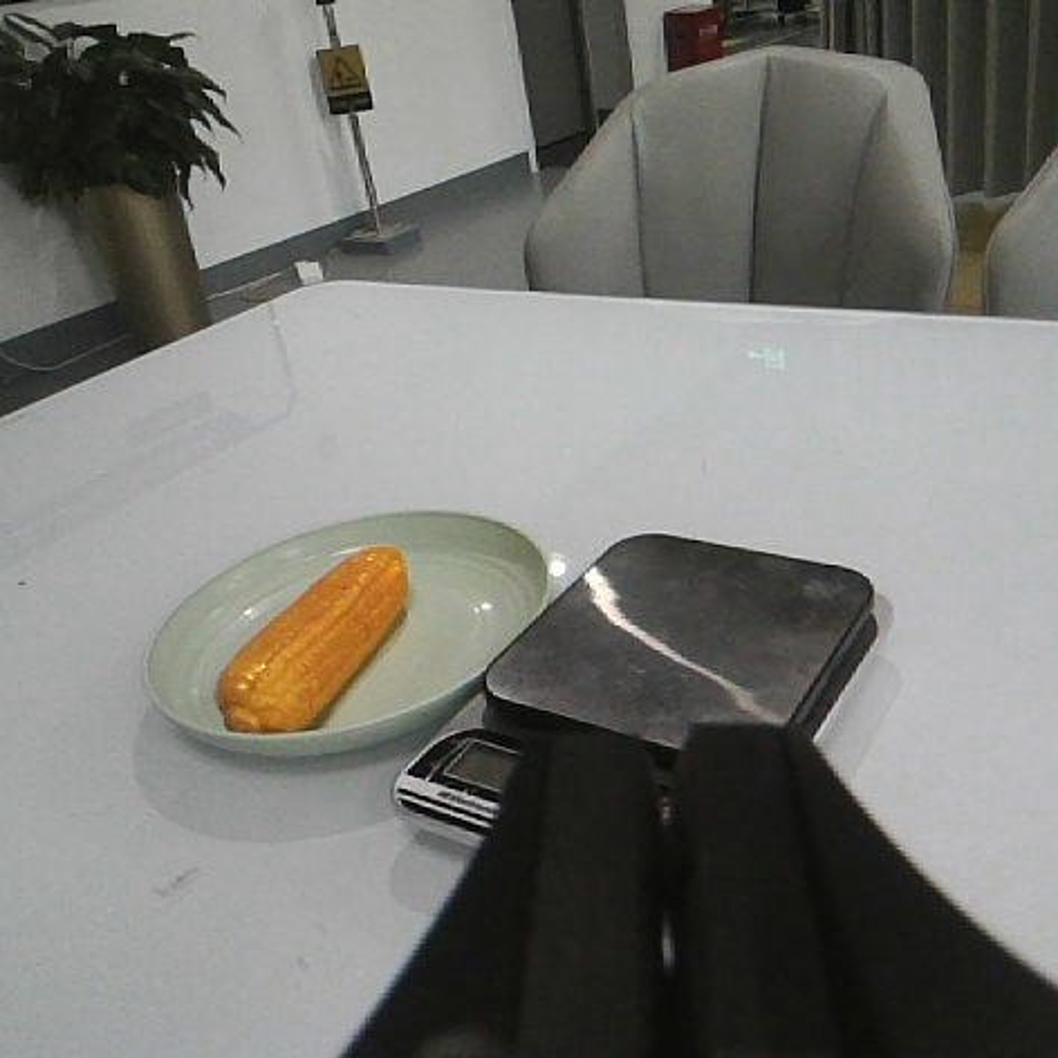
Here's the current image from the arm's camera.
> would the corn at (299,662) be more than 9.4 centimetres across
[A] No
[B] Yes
A
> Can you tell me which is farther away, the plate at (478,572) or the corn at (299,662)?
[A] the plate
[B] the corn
A
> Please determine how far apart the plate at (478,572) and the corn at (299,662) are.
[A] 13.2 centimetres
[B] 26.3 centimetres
A
